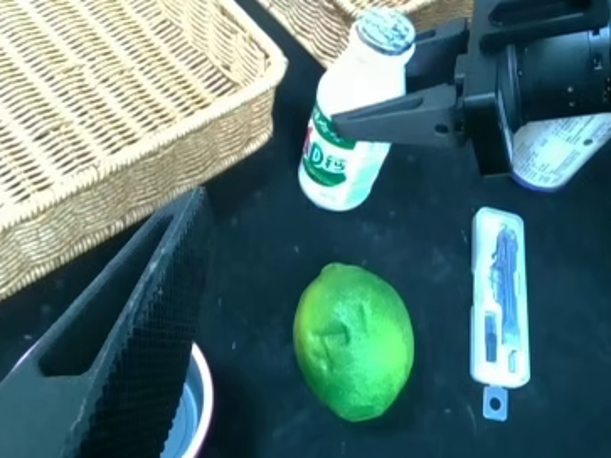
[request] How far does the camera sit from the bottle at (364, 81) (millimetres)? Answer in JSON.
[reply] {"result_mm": 279}
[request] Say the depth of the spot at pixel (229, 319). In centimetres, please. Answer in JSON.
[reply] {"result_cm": 33.3}
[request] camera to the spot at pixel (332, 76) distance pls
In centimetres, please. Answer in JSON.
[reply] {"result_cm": 29.4}
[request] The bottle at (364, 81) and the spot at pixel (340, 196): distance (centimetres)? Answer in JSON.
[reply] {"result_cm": 9.4}
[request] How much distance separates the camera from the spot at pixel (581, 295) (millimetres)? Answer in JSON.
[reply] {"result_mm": 378}
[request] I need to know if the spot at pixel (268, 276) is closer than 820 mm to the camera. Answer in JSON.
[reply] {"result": true}
